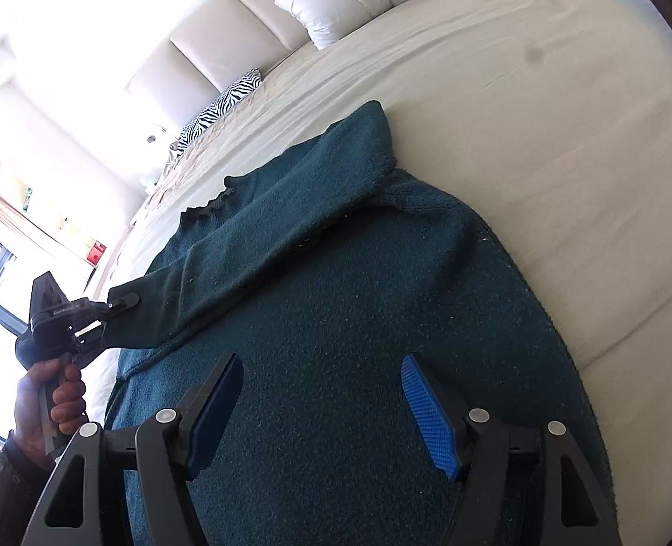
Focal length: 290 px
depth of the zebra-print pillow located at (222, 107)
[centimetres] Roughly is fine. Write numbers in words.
One hundred twenty-seven centimetres.
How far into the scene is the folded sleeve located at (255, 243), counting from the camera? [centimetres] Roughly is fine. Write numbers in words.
Twenty-three centimetres.
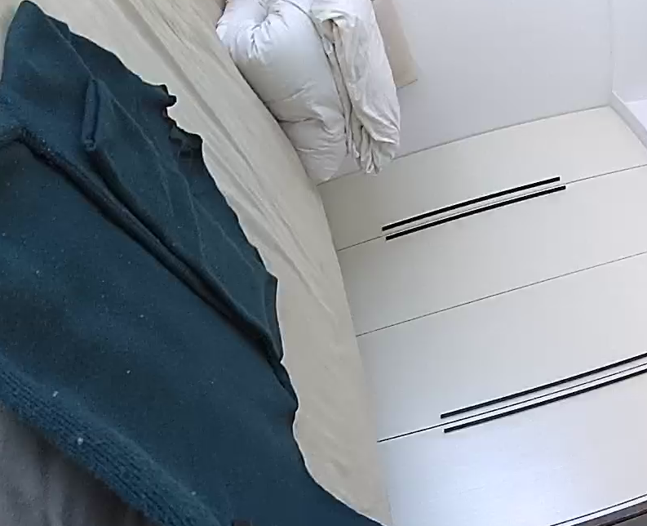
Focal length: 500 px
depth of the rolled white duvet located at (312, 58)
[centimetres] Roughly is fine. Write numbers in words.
One hundred thirty-eight centimetres.
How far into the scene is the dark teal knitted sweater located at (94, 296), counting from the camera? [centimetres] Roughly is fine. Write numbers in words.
Twenty-nine centimetres.
